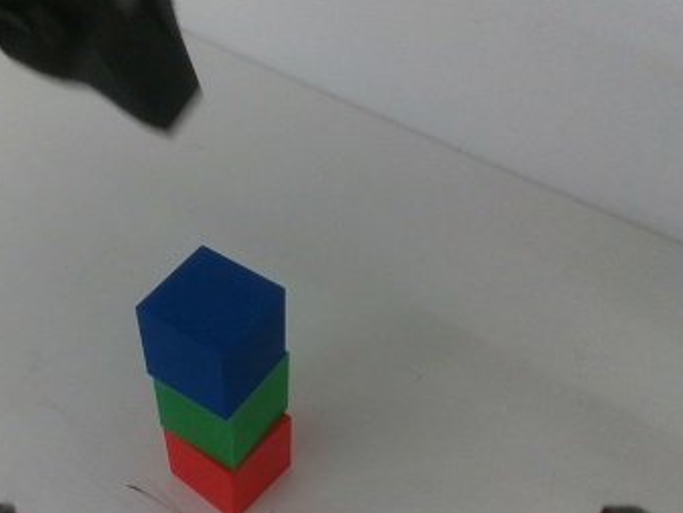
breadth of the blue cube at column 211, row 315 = 2.7 inches
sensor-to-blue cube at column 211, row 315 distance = 16.4 inches
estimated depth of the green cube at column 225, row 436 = 17.9 inches
